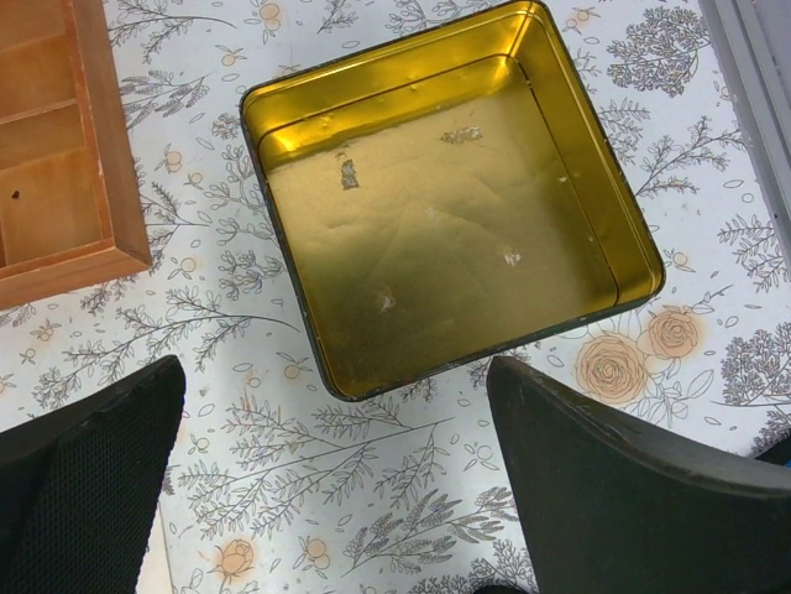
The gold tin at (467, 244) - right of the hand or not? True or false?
True
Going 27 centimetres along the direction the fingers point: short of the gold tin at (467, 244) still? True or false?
False
